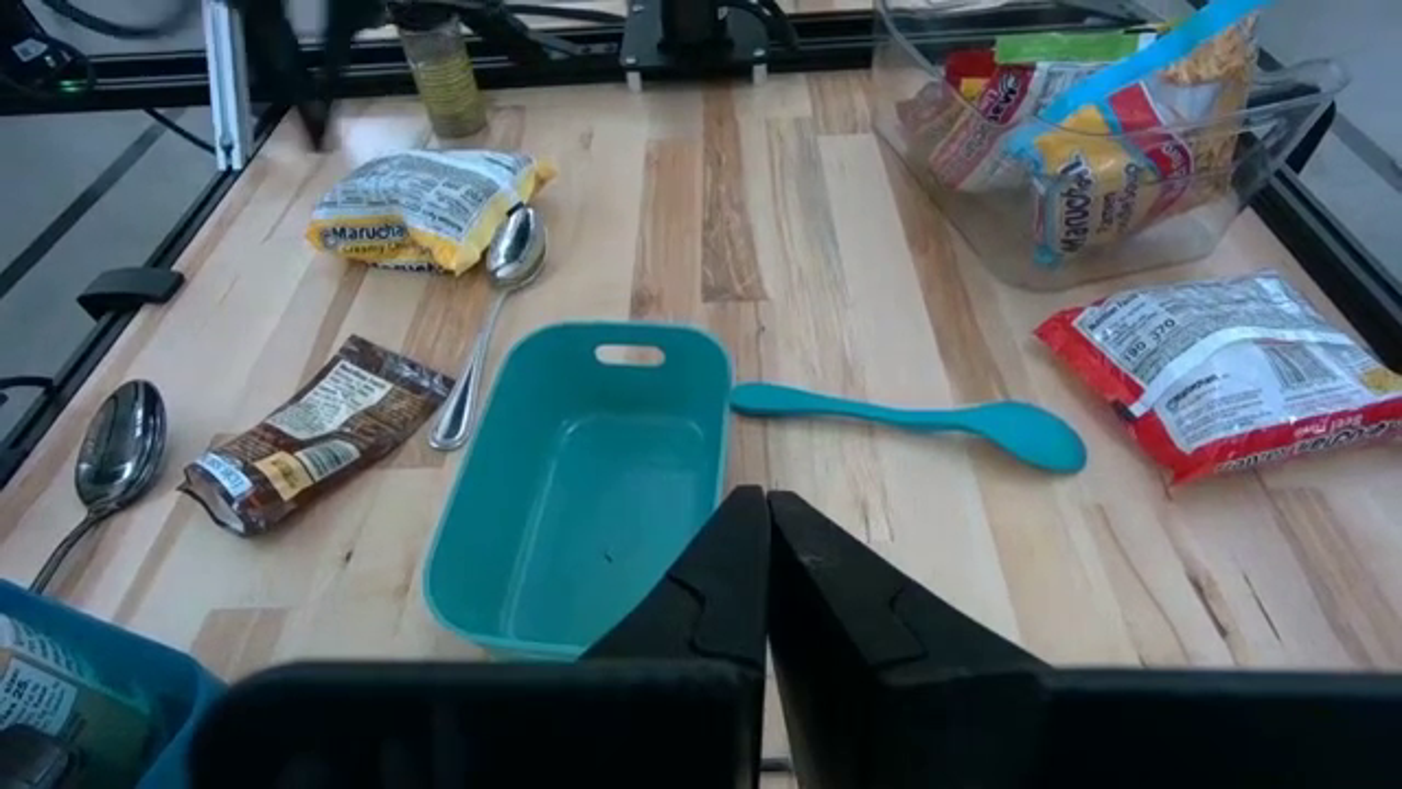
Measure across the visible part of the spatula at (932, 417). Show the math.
Physical span ~ 16.8 cm
Edges: (747, 383), (1085, 446)
Span in the image = sqrt((1085 - 747)**2 + (446 - 383)**2) = 344 px
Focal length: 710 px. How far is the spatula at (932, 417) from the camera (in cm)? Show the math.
Distance = focal length * physical span / span in the image = 710 * 16.8 / 344 = 34.7 cm
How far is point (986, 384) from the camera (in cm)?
37.7
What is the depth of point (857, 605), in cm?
6.8
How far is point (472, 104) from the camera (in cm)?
56.4
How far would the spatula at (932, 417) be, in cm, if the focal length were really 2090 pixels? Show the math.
Distance = focal length * physical span / span in the image = 2090 * 16.8 / 344 = 102.1 cm
